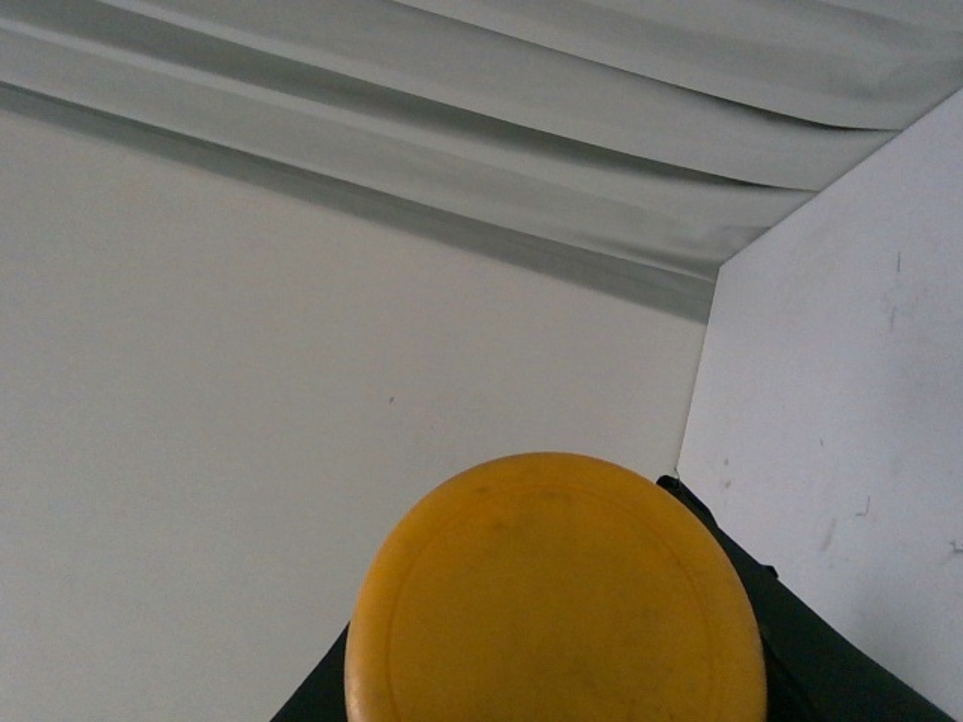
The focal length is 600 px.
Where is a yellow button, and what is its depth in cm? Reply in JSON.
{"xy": [546, 590], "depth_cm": 6.3}
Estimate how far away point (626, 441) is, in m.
0.849
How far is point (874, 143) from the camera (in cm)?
55.2
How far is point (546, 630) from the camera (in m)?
0.061
